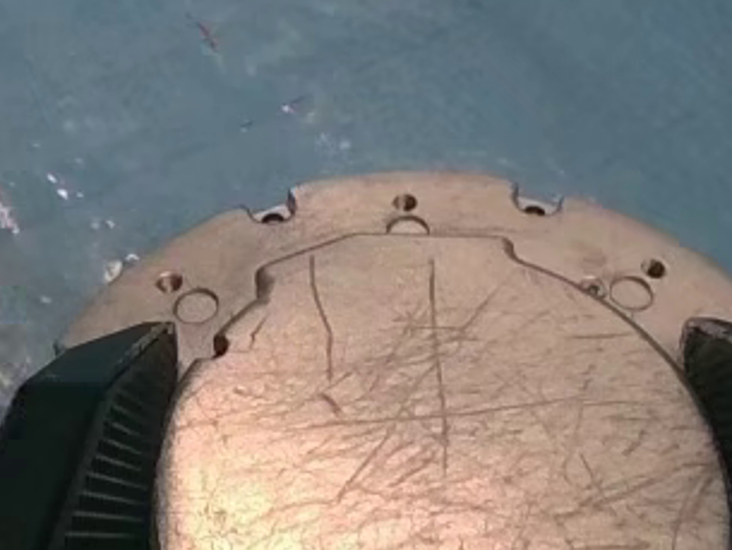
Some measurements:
Where along the depth axis is the lid at (440, 488), counting from the camera? Give it in cm. A rough figure will do.

9

What is the range offset of the spot at (613, 294) behind the spot at (87, 426)? Give it in cm. A rough figure will do.

3

Is the spot at (248, 548) nearer the camera than the spot at (270, 133), or is it the reverse?

spot at (248, 548)

